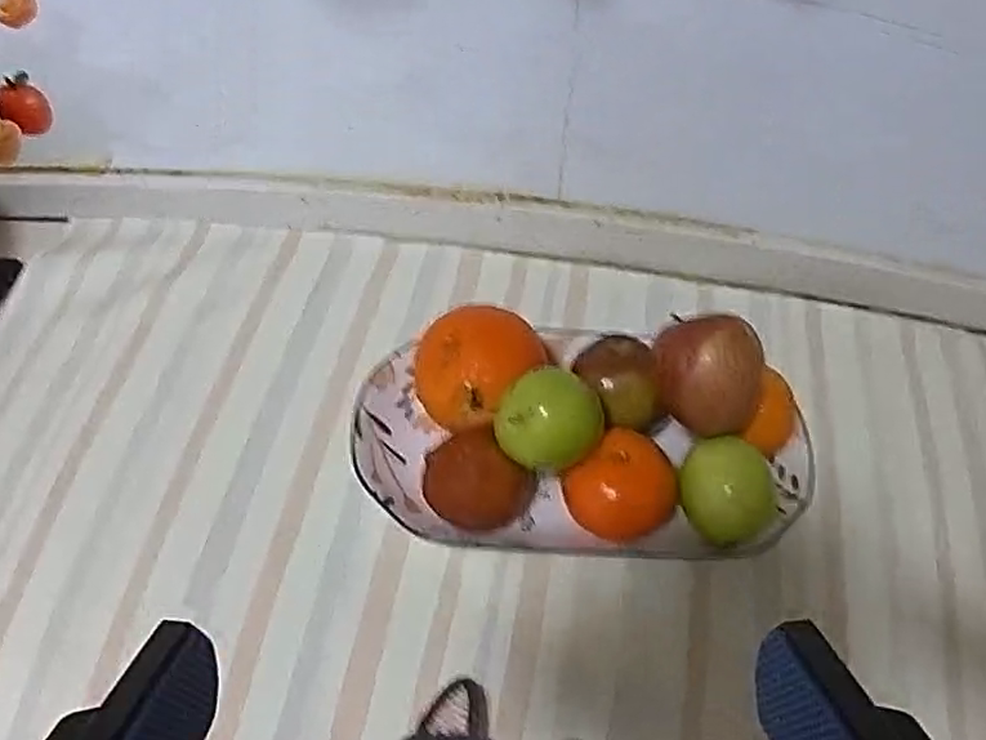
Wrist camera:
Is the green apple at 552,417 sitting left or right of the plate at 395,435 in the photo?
right
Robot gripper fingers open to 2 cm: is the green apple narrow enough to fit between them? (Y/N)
N.
